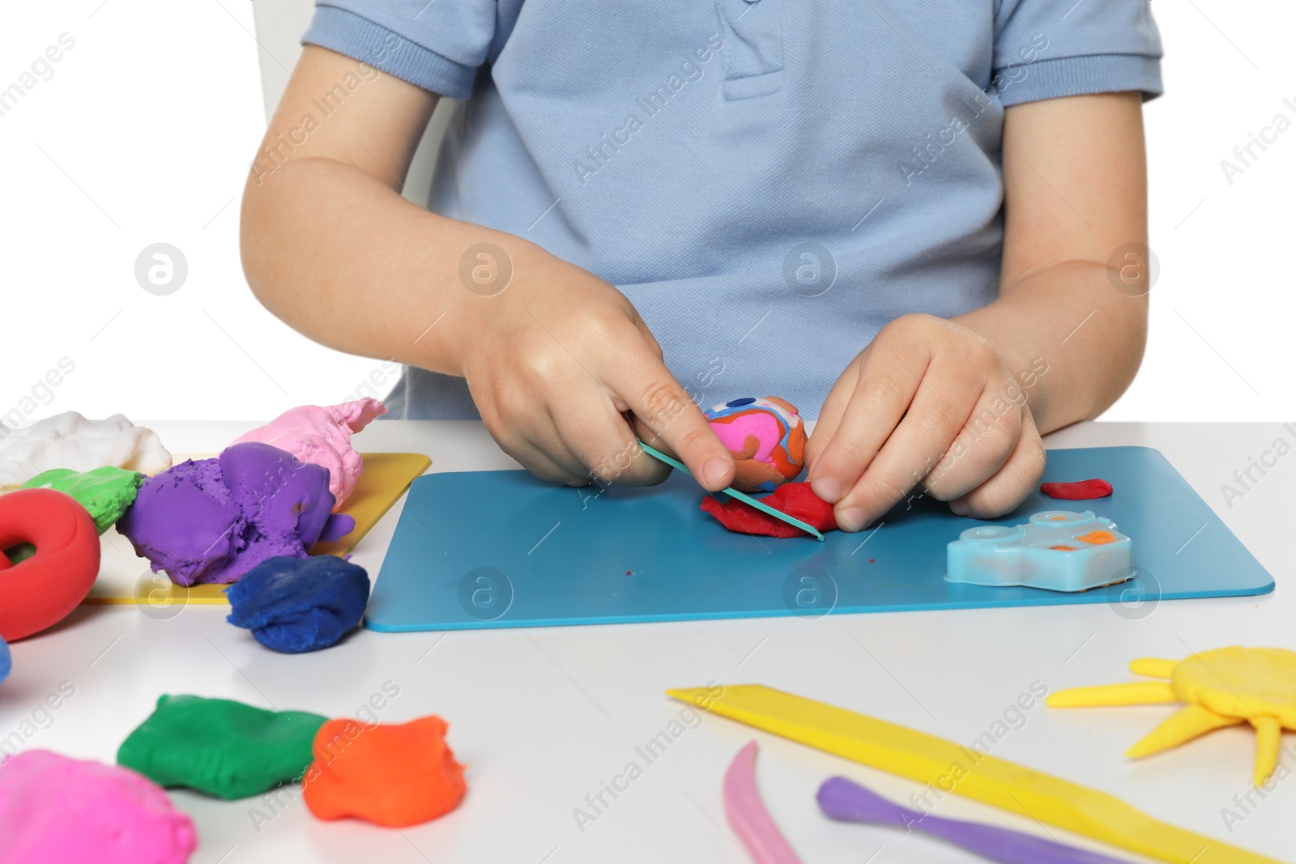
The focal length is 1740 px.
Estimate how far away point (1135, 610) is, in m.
0.485
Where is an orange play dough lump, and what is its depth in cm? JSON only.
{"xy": [384, 772], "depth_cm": 39.6}
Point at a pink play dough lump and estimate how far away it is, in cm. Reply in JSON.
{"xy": [323, 440], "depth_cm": 56.2}
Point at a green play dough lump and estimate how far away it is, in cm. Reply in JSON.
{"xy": [220, 745], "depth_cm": 40.5}
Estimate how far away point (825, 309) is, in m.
0.723
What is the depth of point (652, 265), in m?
0.716
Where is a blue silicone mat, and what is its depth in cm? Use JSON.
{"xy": [760, 576], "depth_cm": 50.8}
